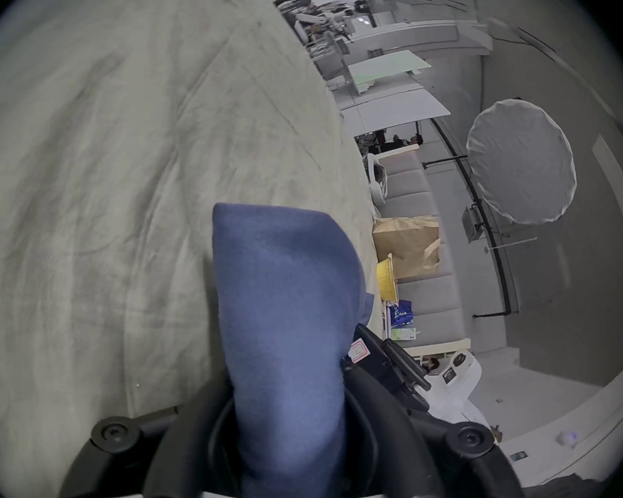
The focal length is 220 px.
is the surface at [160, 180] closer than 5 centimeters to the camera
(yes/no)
no
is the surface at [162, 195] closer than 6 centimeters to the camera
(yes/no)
no
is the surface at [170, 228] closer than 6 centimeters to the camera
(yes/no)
no
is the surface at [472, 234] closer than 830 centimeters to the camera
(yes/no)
yes
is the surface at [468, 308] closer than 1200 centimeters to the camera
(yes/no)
yes
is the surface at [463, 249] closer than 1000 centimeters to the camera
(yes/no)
yes
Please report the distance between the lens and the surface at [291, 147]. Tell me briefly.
It's roughly 25.0 centimeters from the lens.
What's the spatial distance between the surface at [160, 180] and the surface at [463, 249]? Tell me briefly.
Estimated: 723.0 centimeters.
